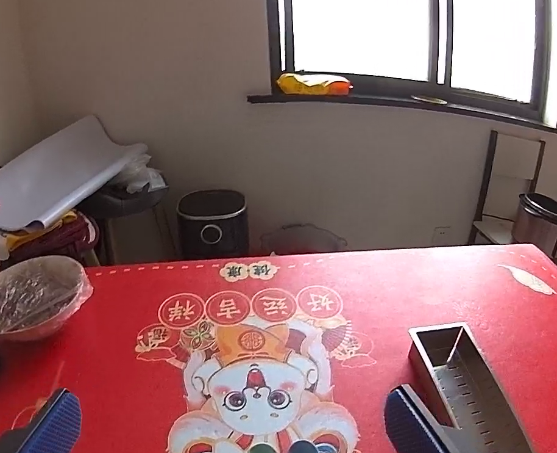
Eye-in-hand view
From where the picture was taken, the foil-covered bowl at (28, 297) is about 1.6 feet away.
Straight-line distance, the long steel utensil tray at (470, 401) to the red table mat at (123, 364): 1.6 feet.
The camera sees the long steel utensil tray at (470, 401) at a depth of 1.3 feet.
